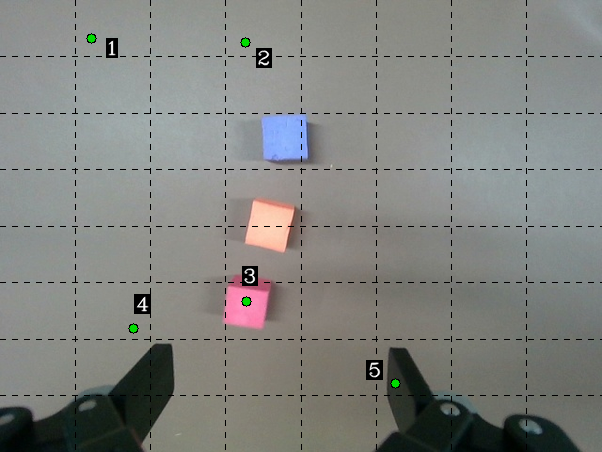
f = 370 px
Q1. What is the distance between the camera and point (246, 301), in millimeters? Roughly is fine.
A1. 540 mm

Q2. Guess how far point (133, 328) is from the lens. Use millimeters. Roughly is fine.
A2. 605 mm

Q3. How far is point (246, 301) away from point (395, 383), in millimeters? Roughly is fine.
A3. 419 mm

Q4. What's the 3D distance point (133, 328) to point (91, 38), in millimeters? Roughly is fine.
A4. 453 mm

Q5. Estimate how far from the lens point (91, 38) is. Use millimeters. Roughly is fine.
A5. 532 mm

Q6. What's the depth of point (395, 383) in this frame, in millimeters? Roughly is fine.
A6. 141 mm

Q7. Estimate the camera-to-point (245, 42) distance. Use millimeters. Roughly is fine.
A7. 538 mm

